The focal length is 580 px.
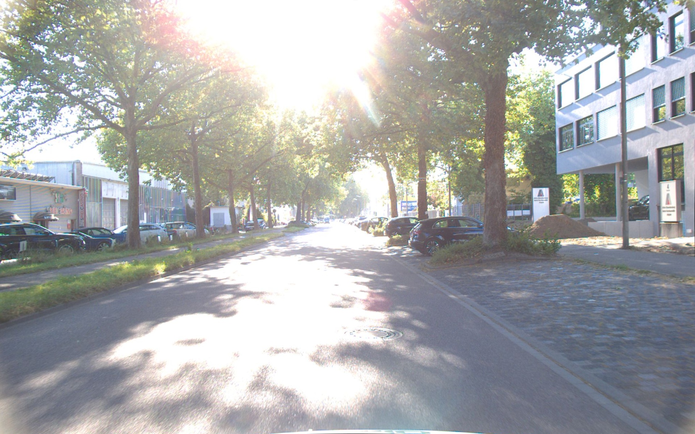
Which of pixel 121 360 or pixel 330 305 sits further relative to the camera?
pixel 330 305

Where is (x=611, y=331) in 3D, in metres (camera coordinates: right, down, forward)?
(3.22, 1.41, 7.31)

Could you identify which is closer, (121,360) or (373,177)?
(121,360)

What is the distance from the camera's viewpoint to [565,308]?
9.15m

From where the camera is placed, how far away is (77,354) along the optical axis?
22.3 feet

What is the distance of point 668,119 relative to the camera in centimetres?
3177

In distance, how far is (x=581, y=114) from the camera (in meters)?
42.8

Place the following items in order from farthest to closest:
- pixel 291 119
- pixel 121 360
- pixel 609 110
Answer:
pixel 291 119 > pixel 609 110 > pixel 121 360

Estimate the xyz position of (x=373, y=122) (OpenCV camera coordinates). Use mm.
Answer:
(1184, -5161, 34926)

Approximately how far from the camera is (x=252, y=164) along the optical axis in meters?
66.7

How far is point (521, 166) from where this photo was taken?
76560mm

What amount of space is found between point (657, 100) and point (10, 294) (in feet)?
108

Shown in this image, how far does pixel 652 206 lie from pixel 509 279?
80.7ft

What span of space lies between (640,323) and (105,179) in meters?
62.8

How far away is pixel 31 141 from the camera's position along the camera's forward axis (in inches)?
945

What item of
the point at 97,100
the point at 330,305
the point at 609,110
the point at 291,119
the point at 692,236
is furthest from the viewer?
the point at 291,119

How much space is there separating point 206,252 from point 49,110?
10.6 metres

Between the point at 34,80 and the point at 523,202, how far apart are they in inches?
2487

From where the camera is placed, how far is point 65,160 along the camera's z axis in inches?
2201

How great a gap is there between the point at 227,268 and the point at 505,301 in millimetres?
10344

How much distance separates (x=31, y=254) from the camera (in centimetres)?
2048

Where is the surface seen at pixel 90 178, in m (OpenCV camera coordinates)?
(-26.10, -3.28, 58.02)

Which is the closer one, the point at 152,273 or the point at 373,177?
the point at 152,273
